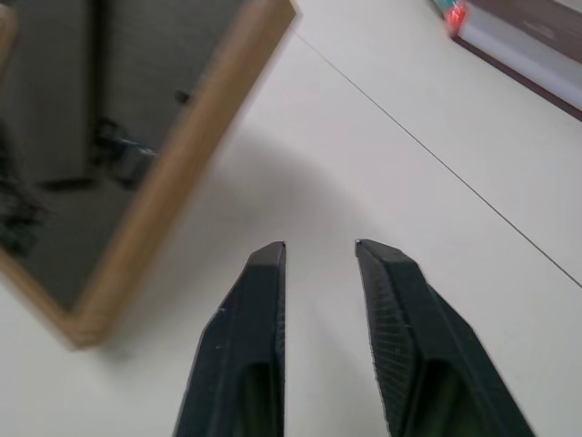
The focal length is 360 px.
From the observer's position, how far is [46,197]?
0.148m

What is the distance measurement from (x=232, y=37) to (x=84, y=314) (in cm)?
11.9

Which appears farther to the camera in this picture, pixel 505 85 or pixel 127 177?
pixel 505 85

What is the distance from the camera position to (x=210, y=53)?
0.124 metres

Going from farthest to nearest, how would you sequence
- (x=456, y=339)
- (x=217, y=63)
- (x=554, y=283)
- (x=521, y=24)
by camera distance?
1. (x=521, y=24)
2. (x=554, y=283)
3. (x=217, y=63)
4. (x=456, y=339)

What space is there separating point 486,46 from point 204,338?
0.396 m

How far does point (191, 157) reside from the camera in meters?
0.128

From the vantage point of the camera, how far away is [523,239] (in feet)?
0.745

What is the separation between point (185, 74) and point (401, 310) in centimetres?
10.9

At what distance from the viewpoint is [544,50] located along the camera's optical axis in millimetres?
309

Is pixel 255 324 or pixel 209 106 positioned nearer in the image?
pixel 255 324

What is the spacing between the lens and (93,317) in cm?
14.0

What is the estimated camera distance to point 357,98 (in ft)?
0.982

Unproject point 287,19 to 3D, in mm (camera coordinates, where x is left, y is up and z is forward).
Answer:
(0, 70, 126)

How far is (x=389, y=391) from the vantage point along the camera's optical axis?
0.233 feet

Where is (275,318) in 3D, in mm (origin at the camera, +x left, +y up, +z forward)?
(2, -19, 66)

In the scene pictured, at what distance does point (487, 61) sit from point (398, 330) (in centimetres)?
37.1

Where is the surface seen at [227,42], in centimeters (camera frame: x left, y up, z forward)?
(2.1, 6.0, 12.2)

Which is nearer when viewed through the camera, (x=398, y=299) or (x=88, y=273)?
(x=398, y=299)

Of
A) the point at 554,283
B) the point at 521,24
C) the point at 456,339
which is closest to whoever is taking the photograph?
the point at 456,339

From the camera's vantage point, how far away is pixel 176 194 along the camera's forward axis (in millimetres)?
132

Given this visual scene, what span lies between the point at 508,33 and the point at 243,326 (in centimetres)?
38.8
